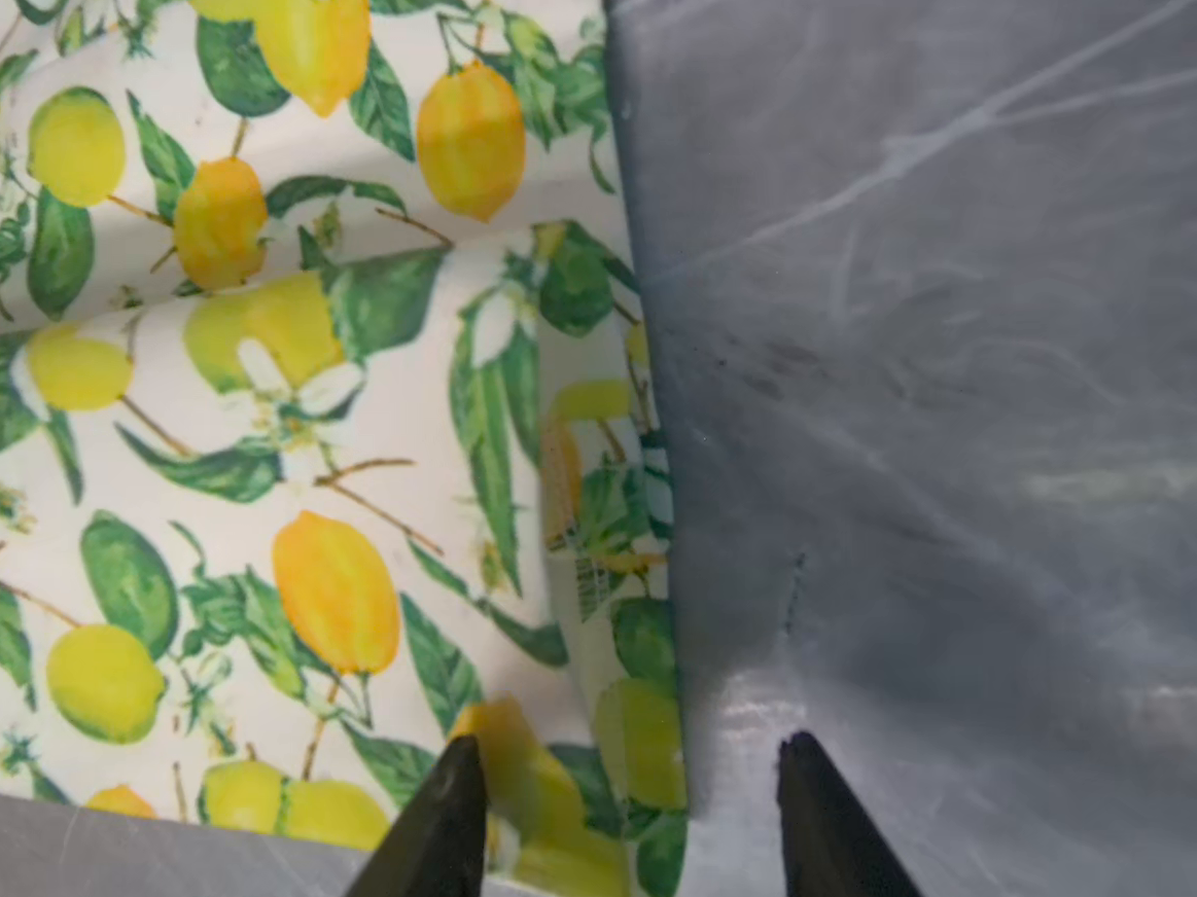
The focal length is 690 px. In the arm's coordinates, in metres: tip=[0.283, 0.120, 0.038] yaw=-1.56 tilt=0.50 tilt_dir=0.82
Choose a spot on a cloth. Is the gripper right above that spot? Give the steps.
Cloth: at (169, 464)
Going straight down, the gripper lands at: (623, 770)
Offset right in the picture ≈ -0.068 m
Offset up in the picture ≈ 0.037 m
Picture right, in the arm's axes = (cos(yaw), sin(yaw)) = (cos(-1.56), sin(-1.56)) = (0.011, -1.000)
Picture up, in the arm's axes = (-sin(yaw), cos(yaw)) = (1.000, 0.011)
Move = offset right × picture right + offset up × picture up = -0.068 × (0.011, -1.000) + 0.037 × (1.000, 0.011) = (0.036, 0.068) m
Target = tip + move = (0.283, 0.120) + (0.036, 0.068) = (0.319, 0.188) m
Length of the move = √(0.036² + 0.068²) = 0.077 m
Lined up (within 0.02 m)? 0.077 ≥ 0.02, so no
